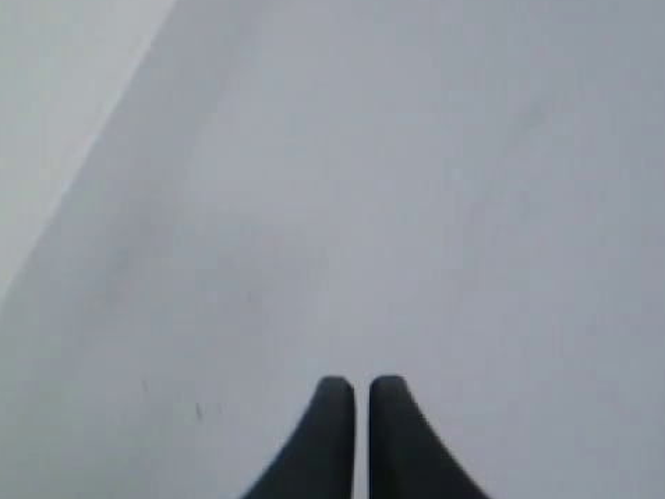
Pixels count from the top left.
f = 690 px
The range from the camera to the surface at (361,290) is 31 inches.
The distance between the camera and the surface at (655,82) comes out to 27 inches.
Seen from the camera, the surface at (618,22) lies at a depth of 29 inches.
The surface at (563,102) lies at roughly 29 inches from the camera.
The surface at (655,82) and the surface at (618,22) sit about 4 inches from each other.
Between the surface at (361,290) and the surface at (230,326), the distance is 7 inches.
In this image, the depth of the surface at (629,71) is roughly 28 inches.
